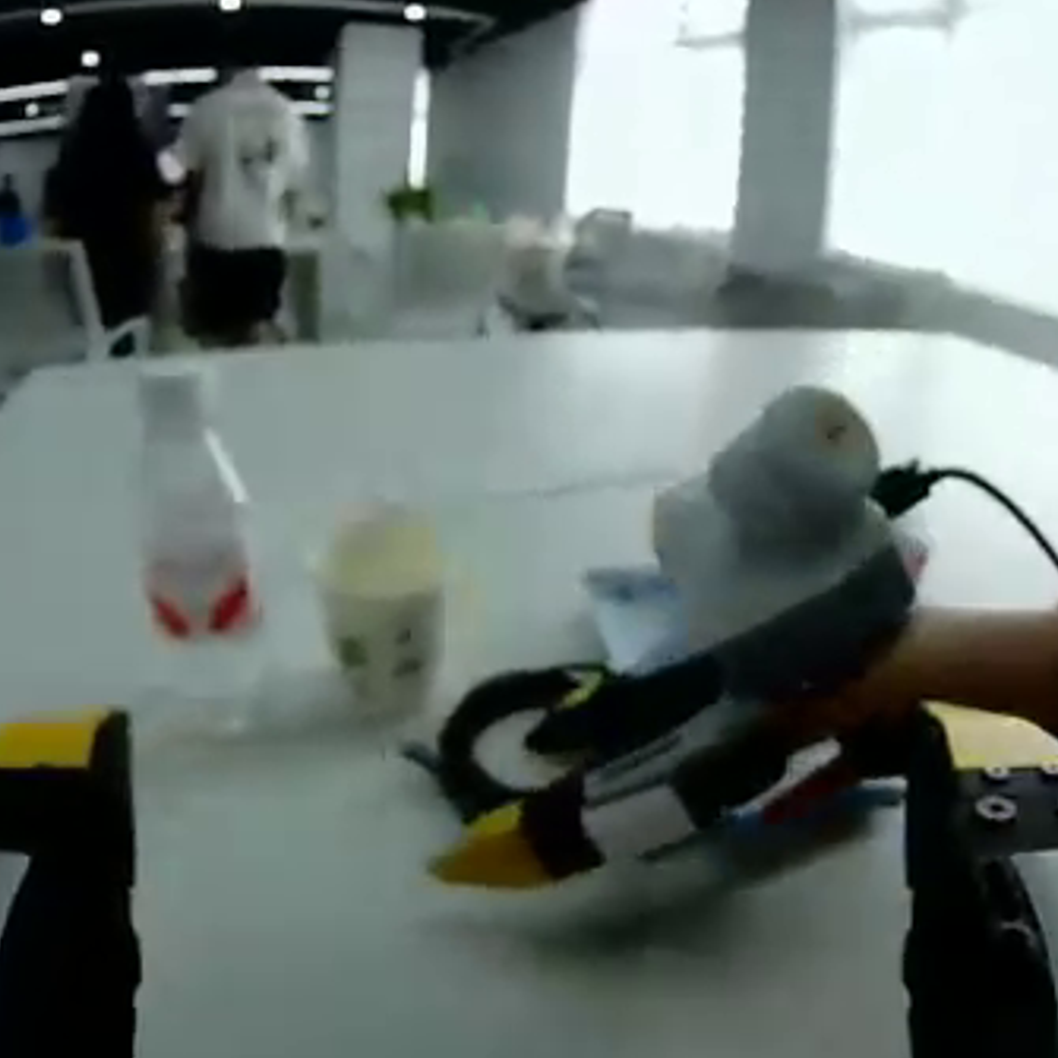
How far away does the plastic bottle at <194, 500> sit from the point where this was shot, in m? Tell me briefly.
Looking through the camera, the plastic bottle at <194, 500> is about 0.245 meters away.

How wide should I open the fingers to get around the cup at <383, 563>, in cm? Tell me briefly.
The cup at <383, 563> measures 5.3 centimeters across.

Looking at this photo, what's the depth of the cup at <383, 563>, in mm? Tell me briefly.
The distance between the lens and the cup at <383, 563> is 327 millimeters.

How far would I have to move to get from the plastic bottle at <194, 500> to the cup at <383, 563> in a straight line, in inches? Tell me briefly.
The 3D distance between the plastic bottle at <194, 500> and the cup at <383, 563> comes to 4.3 inches.

